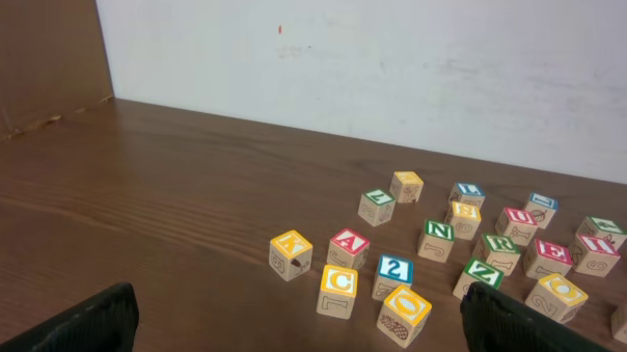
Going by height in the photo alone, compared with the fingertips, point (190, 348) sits lower.
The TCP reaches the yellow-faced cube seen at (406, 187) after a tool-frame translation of 0.140 metres right, 0.123 metres down and 0.316 metres forward.
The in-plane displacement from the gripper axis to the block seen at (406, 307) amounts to 0.086 metres right and 0.133 metres down.
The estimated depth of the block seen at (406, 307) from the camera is 0.265 metres.
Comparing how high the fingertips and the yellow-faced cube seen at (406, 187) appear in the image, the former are lower.
